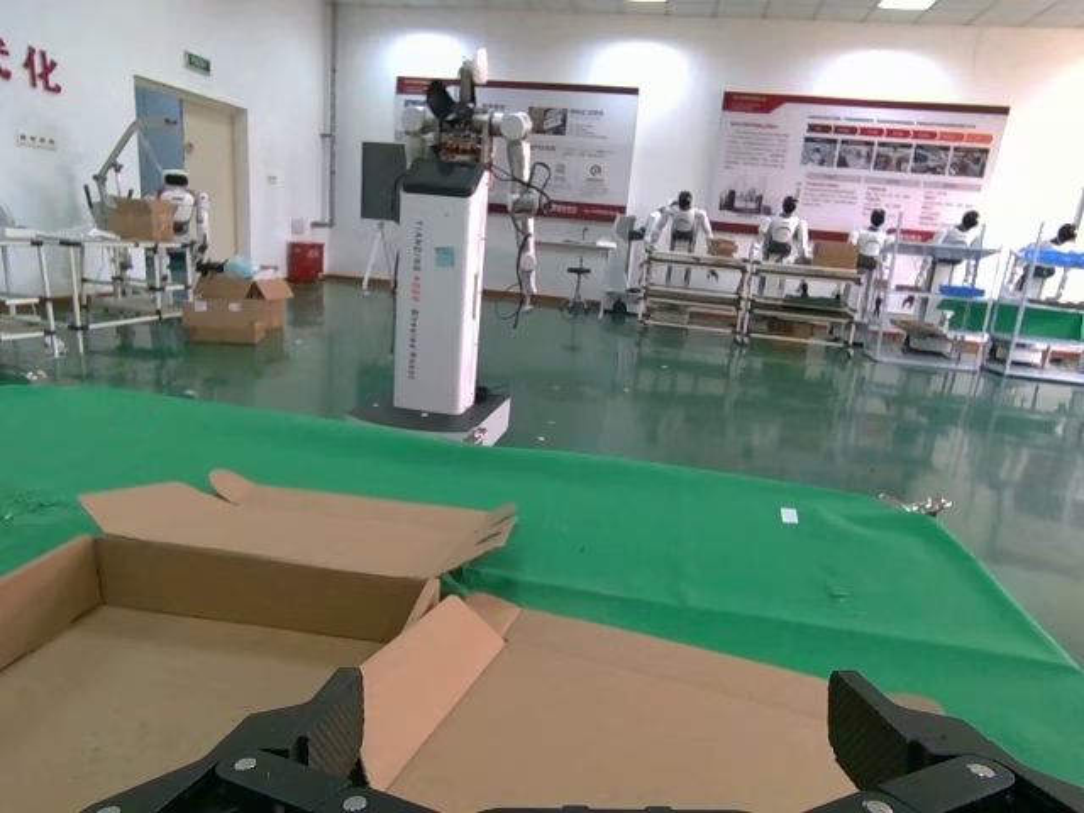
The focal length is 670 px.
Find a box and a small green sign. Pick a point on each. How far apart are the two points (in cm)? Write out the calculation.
Box: at (132, 219), depth ≈ 467.2 cm
Small green sign: at (197, 63), depth ≈ 562.0 cm
Difference in the image plane ≈ 161.4 cm
Depth difference = 562.0 - 467.2 = 94.8 cm
Straight-line distance = √(difference in the image plane² + depth difference²) = √(161.4² + 94.8²) = 187.2 cm
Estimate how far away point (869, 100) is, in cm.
592.7
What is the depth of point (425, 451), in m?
0.806
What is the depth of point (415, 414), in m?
2.621
